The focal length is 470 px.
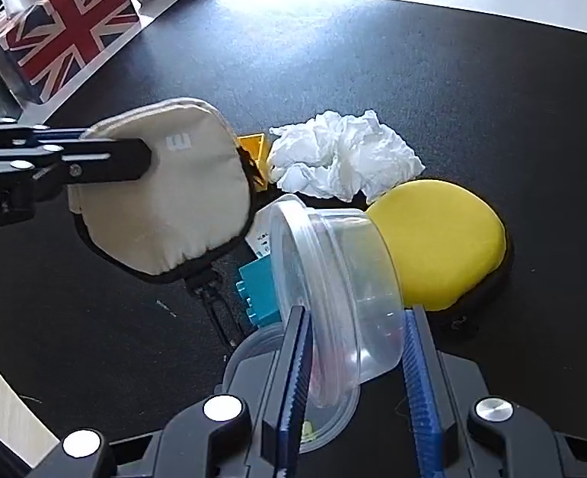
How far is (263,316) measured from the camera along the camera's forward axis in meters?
0.21

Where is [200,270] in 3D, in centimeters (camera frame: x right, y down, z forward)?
(-4.5, 1.5, 22.5)

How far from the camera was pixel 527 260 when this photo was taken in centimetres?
22.1

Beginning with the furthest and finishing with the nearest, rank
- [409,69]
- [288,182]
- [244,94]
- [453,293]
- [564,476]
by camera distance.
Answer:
[244,94]
[409,69]
[288,182]
[453,293]
[564,476]

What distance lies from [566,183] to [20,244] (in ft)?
1.28

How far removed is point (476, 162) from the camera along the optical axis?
0.27m

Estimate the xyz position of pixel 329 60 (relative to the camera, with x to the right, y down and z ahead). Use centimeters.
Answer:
(2.7, -14.4, 36.0)

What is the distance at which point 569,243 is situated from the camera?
219 millimetres

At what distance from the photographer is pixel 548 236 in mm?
225

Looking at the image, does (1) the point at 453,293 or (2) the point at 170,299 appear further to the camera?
(2) the point at 170,299

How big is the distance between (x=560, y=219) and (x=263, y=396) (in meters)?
0.21

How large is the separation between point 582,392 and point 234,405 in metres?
0.17

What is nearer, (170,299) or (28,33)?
(170,299)

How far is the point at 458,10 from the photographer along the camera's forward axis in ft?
1.20

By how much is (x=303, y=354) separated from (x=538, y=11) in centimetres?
39.2

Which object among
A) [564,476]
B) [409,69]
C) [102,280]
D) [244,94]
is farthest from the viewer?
[244,94]

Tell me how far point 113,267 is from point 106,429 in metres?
0.11

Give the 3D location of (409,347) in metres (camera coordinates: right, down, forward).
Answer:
(0.026, 0.026, 0.105)

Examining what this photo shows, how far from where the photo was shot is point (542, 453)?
6.4cm

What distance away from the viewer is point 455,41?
0.34 metres

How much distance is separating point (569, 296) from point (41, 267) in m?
0.34

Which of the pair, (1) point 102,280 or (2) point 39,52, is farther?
(2) point 39,52

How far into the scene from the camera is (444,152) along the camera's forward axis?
10.84 inches
